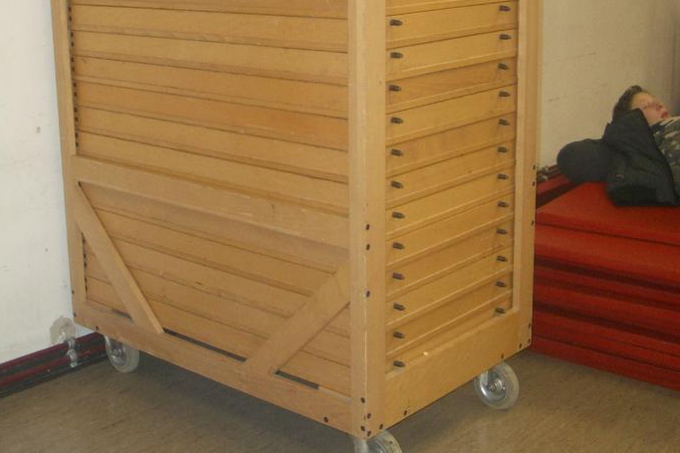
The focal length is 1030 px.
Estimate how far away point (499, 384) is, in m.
3.163
